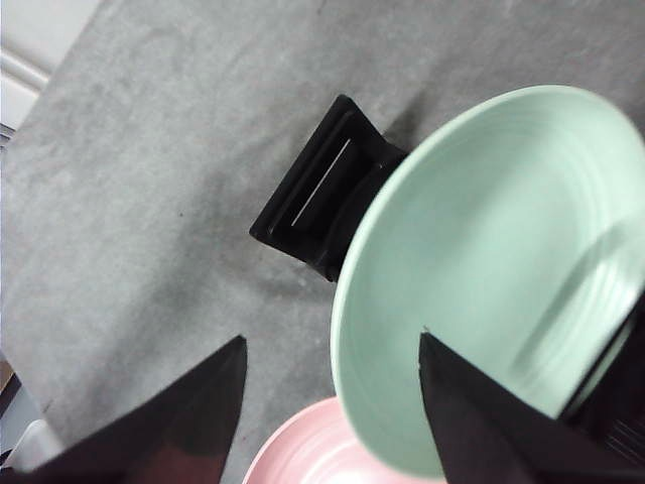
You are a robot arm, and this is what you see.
With respect to the fingers, the green plate at (494, 273) is located on the right.
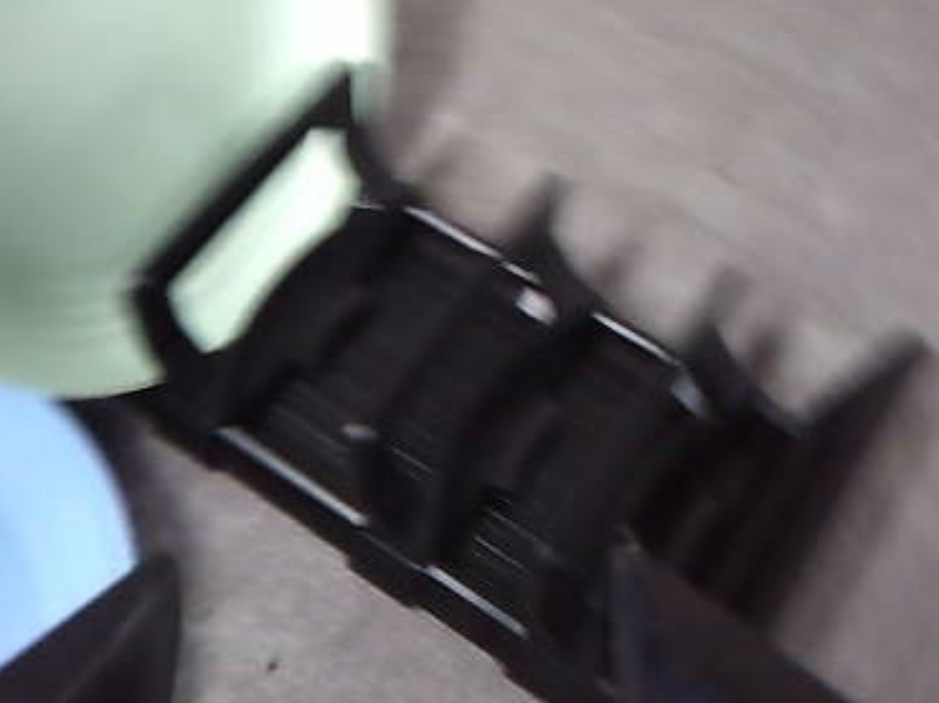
With respect to the fingers, the rack at (511, 432) is located on the right.
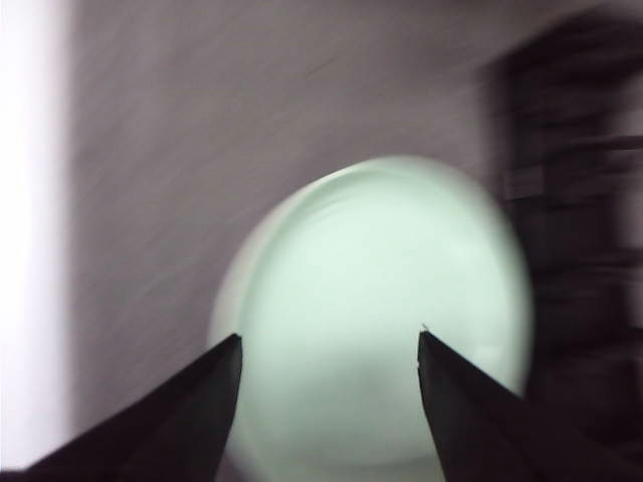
With respect to the fingers, the green plate at (387, 312) is located on the right.
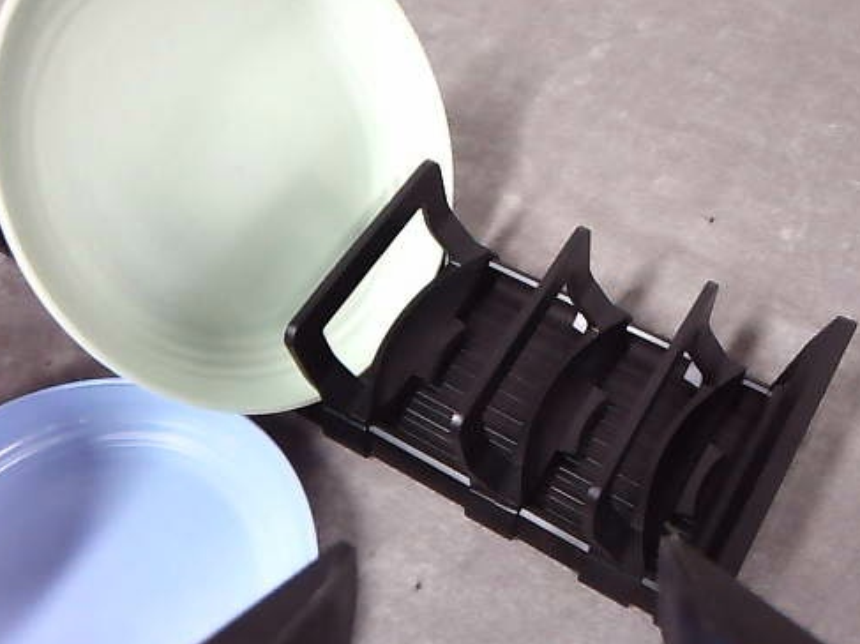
With respect to the fingers, the green plate at (209, 166) is located on the left.
